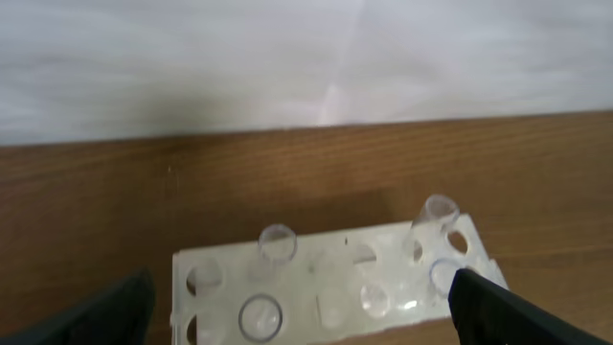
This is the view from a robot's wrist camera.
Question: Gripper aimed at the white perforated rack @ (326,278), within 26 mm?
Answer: No

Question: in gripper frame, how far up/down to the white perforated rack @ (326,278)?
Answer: 51 mm down

